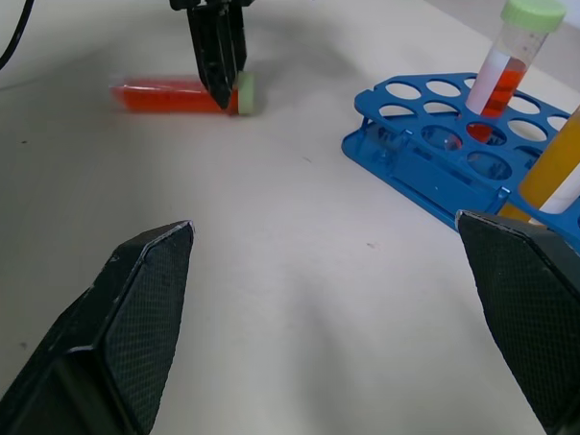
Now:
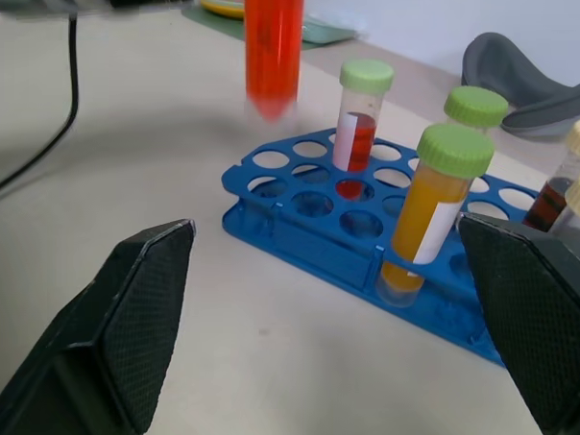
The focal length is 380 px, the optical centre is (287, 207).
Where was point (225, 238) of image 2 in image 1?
[342, 159]
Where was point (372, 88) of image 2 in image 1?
[536, 26]
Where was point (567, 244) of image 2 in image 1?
out of view
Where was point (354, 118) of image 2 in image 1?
[506, 58]
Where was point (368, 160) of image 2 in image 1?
[504, 109]
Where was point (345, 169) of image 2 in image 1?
[478, 113]
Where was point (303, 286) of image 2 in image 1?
[413, 216]
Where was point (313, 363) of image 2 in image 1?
[415, 281]
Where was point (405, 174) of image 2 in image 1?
[541, 129]
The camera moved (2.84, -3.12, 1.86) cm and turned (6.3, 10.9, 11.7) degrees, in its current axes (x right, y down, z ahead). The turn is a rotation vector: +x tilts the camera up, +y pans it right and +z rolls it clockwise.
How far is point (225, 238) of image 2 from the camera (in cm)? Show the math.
Match in image 1: (342, 159)
Lens distortion: small
Corrected for the turn = (342, 159) rotated by (-6.3, -10.9, -11.7) degrees = (263, 198)
Parallax in y = 198 - 238 = -40 px
Pixels from centre = 198 - 207 = -9 px
Depth = (focal length * move down - pixels from centre * move ahead) / parallax = (380 * (-3.12) - (-9) * 1.86) / (-40) = (-1185.6 - (-16.74)) / (-40) = -1168.86 / (-40) = 29.2 cm
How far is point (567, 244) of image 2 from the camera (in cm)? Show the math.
Match in image 1: out of view, so can't triangulate
Depth ≈ 18.2 cm
